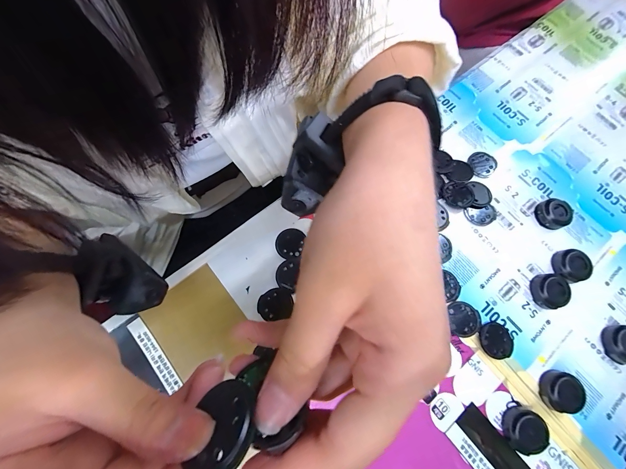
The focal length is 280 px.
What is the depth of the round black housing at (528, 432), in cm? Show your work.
Edge pixels: (522, 406), (522, 454)
True size ≈ 3.7 cm
Size in the image = 454 - 406 = 48 px
Distance from the camera = focal length × true size / size in the image = 280 × 3.7 / 48 = 21.6 cm
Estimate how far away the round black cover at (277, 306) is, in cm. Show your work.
Edge pixels: (256, 305), (293, 305)
True size ≈ 3.1 cm
Size in the image = 293 - 256 = 37 px
Distance from the camera = focal length × true size / size in the image = 280 × 3.1 / 37 = 23.5 cm
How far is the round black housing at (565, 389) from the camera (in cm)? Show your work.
Edge pixels: (538, 392), (585, 392)
True size ≈ 3.8 cm
Size in the image = 585 - 538 = 47 px
Distance from the camera = focal length × true size / size in the image = 280 × 3.8 / 47 = 22.6 cm
